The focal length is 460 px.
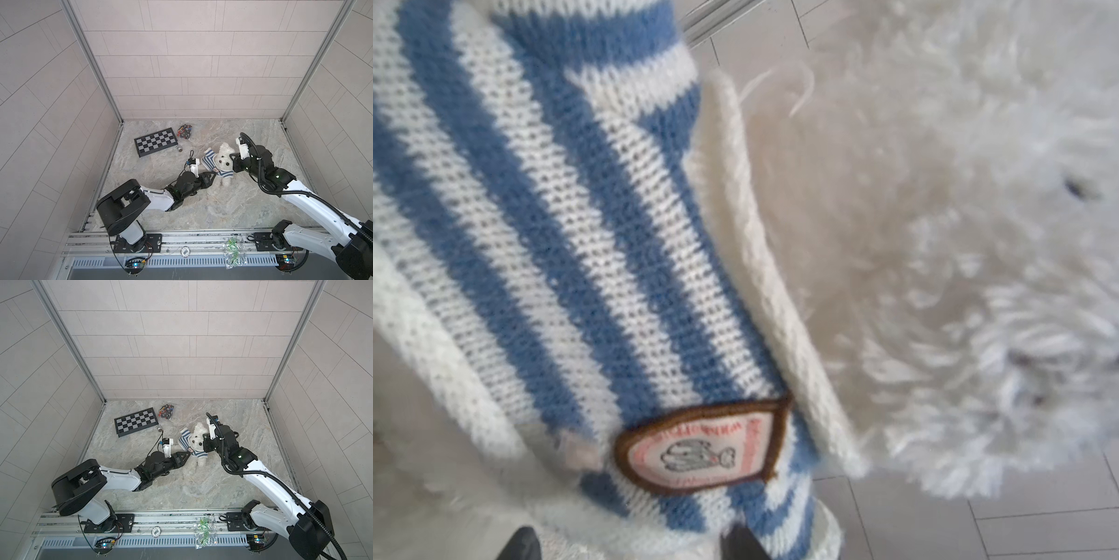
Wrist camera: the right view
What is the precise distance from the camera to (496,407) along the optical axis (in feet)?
0.25

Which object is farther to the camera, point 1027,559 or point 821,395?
point 1027,559

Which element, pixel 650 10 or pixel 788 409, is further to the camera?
pixel 788 409

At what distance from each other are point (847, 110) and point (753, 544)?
8.3 centimetres

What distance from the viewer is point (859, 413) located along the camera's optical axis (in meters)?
0.10

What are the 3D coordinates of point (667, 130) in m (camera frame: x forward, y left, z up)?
(0.077, 0.014, 0.024)

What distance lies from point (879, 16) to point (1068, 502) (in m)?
0.65

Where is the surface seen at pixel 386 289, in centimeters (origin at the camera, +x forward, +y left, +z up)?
(6.3, 5.9, -0.1)

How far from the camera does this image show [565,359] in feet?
0.26

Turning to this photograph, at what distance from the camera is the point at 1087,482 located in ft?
1.97

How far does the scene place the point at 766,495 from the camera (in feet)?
0.34

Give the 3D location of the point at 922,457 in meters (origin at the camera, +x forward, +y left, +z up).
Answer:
(0.099, -0.032, -0.032)

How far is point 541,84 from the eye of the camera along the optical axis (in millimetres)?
67

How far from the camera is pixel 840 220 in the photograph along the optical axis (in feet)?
0.33

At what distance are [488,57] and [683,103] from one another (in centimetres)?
3.2

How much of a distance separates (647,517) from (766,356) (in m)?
0.04

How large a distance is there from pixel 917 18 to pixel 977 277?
5.4 cm

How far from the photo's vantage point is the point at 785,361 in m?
0.09

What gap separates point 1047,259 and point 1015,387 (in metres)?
0.02

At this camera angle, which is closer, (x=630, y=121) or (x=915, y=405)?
(x=630, y=121)

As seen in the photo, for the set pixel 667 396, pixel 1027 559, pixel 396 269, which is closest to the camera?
pixel 396 269

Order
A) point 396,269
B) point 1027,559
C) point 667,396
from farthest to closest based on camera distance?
1. point 1027,559
2. point 667,396
3. point 396,269

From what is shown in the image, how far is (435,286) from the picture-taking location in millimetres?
68
